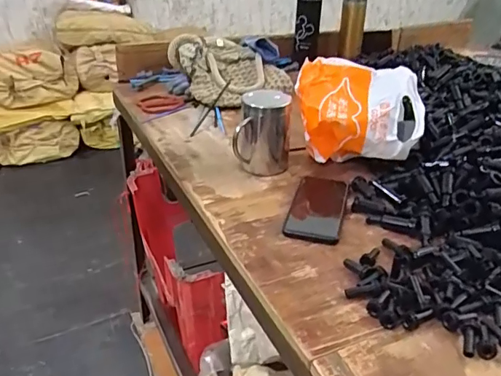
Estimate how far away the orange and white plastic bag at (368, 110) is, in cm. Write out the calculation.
Endpoints: (298, 108), (425, 109)
Actual span ≈ 20.5 cm
Span in the image = √((425 - 298)² + (109 - 108)²) = 127 px
Focal length ≈ 490 px
Depth = focal length × actual span / span in the image = 490 × 20.5 / 127 = 79.1 cm
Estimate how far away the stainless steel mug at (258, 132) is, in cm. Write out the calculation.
Endpoints: (263, 89), (259, 176)
Actual span ≈ 14.0 cm
Span in the image = √((263 - 259)² + (176 - 89)²) = 87 px
Depth = focal length × actual span / span in the image = 490 × 14.0 / 87 = 78.9 cm
